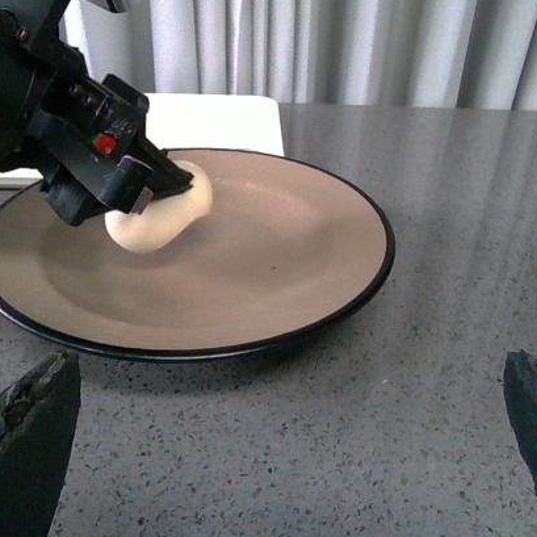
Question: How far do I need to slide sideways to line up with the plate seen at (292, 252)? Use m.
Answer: right by 0.023m

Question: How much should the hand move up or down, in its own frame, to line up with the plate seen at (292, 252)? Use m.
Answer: down by 0.087m

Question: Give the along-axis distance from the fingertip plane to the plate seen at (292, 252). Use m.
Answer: 0.192m

